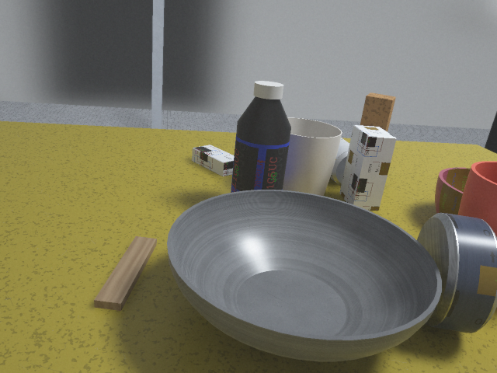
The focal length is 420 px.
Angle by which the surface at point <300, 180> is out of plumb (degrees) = 7°
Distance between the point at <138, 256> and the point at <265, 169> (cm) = 15.6 cm
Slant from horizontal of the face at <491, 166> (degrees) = 87°
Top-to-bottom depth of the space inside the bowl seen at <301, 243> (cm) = 5.2 cm
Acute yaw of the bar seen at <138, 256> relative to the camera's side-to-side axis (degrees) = 86°
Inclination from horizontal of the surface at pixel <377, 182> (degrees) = 90°
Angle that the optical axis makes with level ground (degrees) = 23°
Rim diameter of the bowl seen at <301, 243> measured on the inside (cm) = 18.4 cm
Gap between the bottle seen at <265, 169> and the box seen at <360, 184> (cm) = 9.0 cm
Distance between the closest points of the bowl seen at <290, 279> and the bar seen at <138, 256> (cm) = 4.6 cm
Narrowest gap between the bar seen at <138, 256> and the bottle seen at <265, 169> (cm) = 10.8 cm
